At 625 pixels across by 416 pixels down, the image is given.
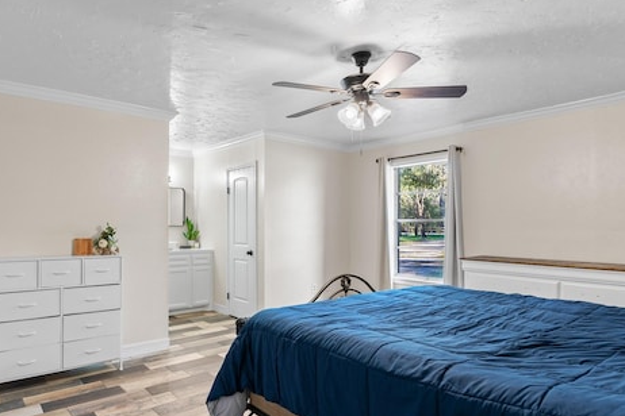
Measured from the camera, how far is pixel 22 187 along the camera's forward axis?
3376 millimetres

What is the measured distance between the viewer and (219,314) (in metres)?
5.92

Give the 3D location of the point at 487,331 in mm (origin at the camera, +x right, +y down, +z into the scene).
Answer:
(860, 617, 2166)

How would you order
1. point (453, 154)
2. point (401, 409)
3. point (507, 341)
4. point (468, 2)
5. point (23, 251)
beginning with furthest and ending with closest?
point (453, 154), point (23, 251), point (468, 2), point (507, 341), point (401, 409)

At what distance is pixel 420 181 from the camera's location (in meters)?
5.72

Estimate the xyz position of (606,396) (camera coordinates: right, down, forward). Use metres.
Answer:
(0.88, 0.57, 1.34)

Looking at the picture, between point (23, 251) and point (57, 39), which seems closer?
point (57, 39)

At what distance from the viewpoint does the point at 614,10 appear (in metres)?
2.53

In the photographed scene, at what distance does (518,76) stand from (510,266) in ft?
5.99

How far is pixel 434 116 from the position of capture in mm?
4798

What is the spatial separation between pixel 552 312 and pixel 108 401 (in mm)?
3023

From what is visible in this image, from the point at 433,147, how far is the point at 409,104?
50.6 inches

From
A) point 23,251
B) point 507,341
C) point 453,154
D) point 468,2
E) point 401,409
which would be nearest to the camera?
point 401,409

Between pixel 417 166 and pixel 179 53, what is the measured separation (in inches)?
146

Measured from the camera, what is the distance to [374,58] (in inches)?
121

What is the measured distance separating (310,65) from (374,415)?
2384 mm

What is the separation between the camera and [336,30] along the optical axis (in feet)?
8.60

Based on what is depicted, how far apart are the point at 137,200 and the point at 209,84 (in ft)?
4.66

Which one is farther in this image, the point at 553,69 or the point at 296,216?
the point at 296,216

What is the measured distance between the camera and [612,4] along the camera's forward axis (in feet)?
8.10

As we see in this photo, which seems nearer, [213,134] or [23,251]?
[23,251]

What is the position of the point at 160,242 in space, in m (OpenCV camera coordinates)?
(-1.57, 0.36, 4.21)

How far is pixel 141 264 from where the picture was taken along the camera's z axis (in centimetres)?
406
